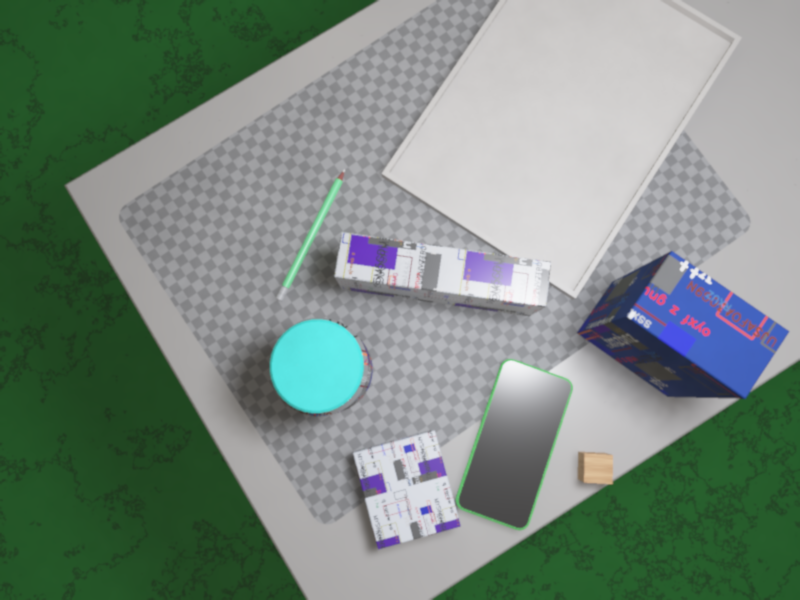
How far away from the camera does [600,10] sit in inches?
28.63

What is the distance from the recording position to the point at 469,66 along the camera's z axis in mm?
721

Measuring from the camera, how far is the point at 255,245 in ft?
2.308

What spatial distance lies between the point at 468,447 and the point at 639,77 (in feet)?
1.272

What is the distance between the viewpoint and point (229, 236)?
0.705m

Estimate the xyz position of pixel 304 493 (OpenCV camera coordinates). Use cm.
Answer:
(-8.6, 17.5, 67.6)

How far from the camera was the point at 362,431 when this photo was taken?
2.239 feet

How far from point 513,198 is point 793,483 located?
1.087 meters

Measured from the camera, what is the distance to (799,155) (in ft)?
2.338

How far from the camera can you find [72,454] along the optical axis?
1459 mm

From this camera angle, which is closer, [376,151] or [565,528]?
[376,151]

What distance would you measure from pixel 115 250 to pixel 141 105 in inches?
37.38

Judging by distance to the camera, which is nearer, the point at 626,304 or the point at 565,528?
the point at 626,304

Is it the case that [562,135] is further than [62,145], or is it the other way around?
[62,145]

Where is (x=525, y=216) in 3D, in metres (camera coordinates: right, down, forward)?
(0.118, -0.078, 0.703)

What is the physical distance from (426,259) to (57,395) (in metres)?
1.123

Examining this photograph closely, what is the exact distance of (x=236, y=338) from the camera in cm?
69.3
